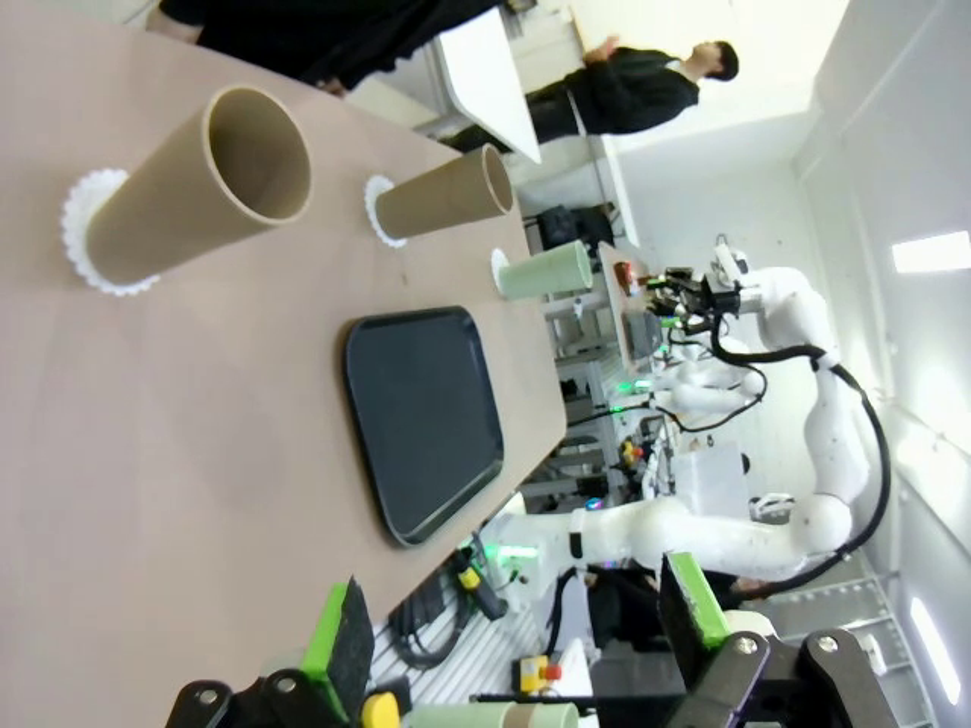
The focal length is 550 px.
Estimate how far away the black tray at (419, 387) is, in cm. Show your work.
Actual span: about 25.9 cm
Edges: (401, 315), (450, 517)
Span in the image = sqrt((450 - 401)^2 + (517 - 315)^2) = 208 px
Depth = focal length * actual span / span in the image = 550 * 25.9 / 208 = 68.5 cm
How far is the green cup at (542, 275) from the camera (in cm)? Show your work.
Actual span: about 7.1 cm
Edges: (540, 254), (545, 293)
Span in the image = sqrt((545 - 540)^2 + (293 - 254)^2) = 39 px
Depth = focal length * actual span / span in the image = 550 * 7.1 / 39 = 100.1 cm
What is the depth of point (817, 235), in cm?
415.5
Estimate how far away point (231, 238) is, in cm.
28.5
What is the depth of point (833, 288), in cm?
401.1
